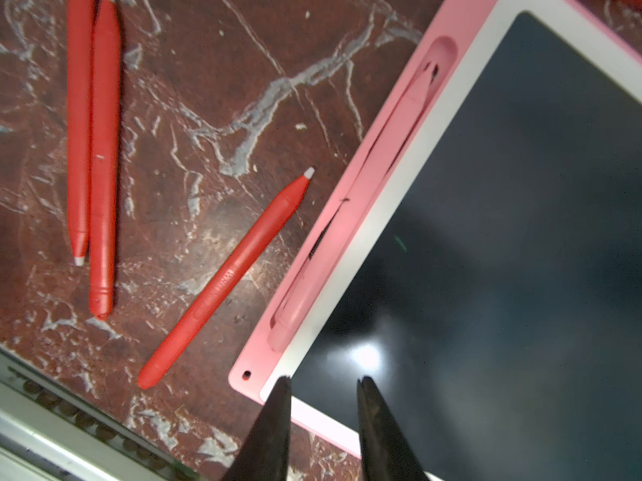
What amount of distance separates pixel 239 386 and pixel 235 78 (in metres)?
0.119

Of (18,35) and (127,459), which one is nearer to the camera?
(18,35)

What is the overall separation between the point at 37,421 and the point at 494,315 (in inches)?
8.59

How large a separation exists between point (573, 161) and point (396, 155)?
69mm

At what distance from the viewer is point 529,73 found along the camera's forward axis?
9.7 cm

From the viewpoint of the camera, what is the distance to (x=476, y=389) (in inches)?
4.81

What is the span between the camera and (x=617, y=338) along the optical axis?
0.386 ft

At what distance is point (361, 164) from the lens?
0.337ft

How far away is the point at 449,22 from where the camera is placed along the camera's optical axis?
9.3cm

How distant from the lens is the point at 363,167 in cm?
10.3

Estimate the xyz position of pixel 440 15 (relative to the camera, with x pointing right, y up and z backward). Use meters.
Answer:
(0.042, 0.073, -0.093)

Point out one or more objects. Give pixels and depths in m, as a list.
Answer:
- counter (194, 83): 0.101 m
- pink-and-white tablet (528, 249): 0.110 m
- pink stylus (354, 199): 0.105 m

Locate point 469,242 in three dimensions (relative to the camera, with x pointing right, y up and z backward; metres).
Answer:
(0.060, -0.001, -0.109)

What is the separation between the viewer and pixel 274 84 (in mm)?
101

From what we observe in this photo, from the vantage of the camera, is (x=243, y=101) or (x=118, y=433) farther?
(x=118, y=433)

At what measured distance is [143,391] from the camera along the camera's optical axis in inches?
4.97

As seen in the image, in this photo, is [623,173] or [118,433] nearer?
[623,173]

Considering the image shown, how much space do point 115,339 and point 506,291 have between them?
6.71 inches
